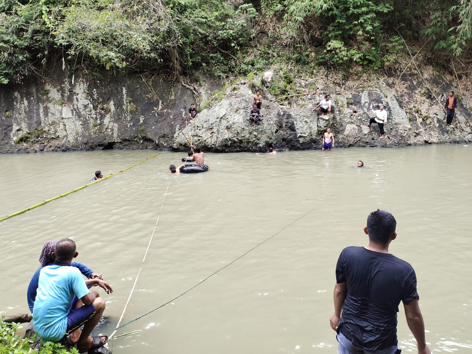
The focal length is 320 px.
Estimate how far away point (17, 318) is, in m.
3.37
